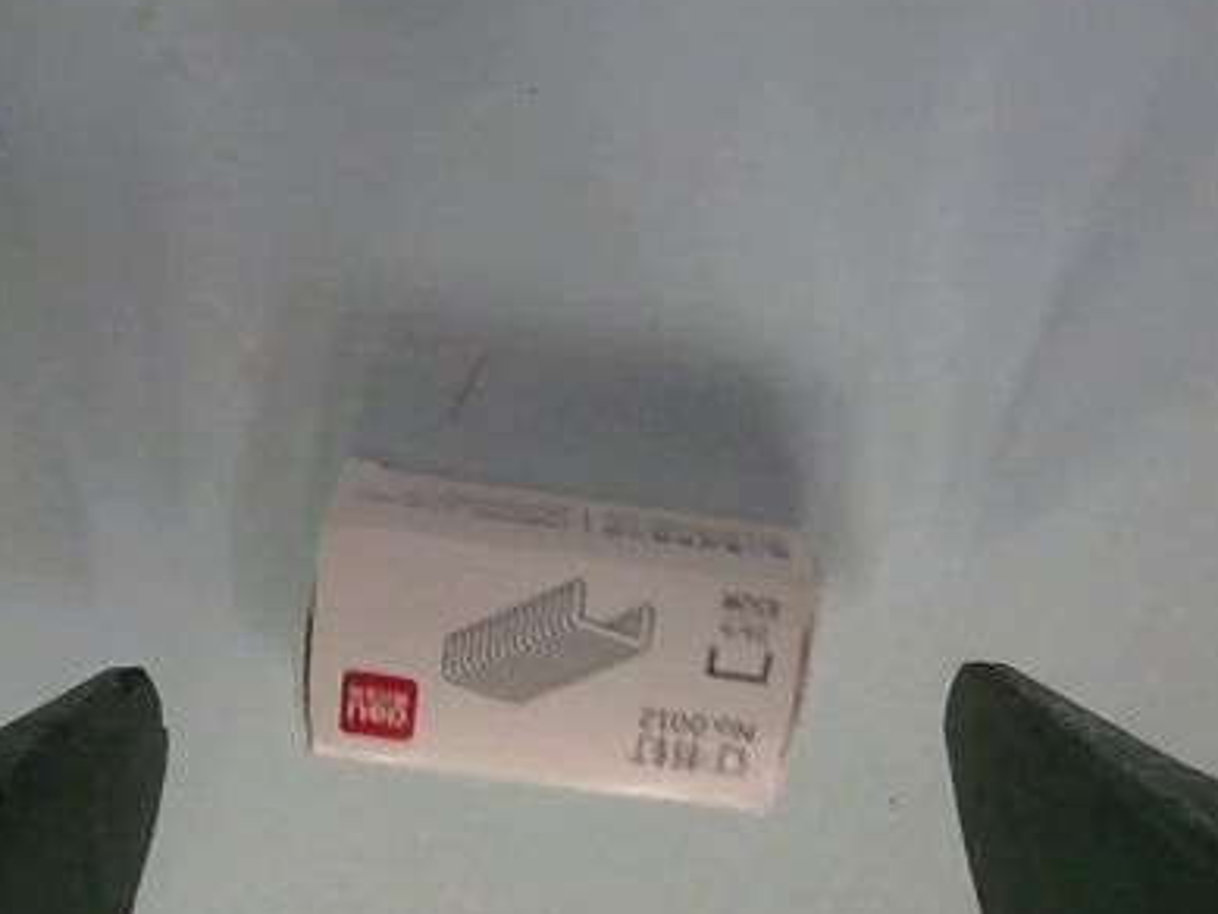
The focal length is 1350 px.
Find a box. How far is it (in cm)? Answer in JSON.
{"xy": [558, 640], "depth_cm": 15.1}
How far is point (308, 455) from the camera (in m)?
0.160
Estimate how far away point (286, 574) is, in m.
0.165
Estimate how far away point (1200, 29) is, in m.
0.143
